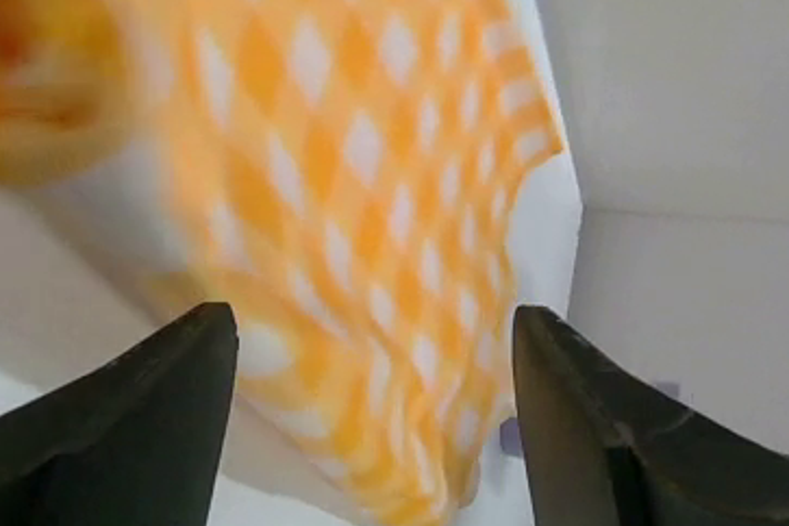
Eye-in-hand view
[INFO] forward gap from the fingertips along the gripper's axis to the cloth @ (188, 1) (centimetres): 11
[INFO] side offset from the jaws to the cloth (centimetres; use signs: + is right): -5
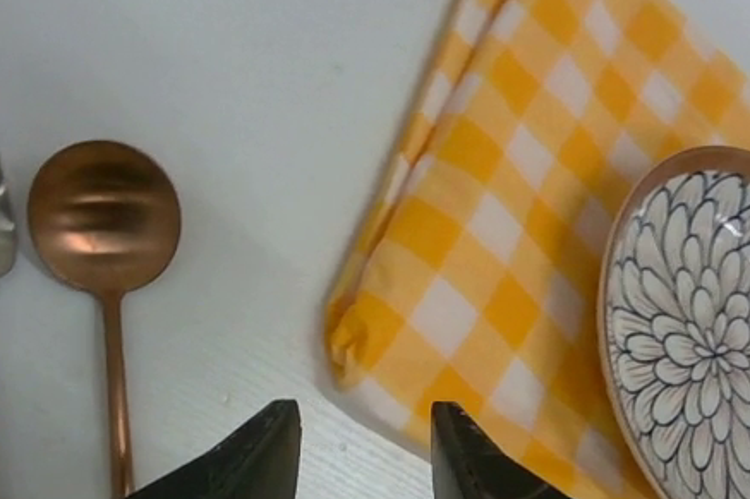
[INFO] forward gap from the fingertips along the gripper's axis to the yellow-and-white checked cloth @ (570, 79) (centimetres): 23
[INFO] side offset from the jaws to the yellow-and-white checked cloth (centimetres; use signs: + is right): 9
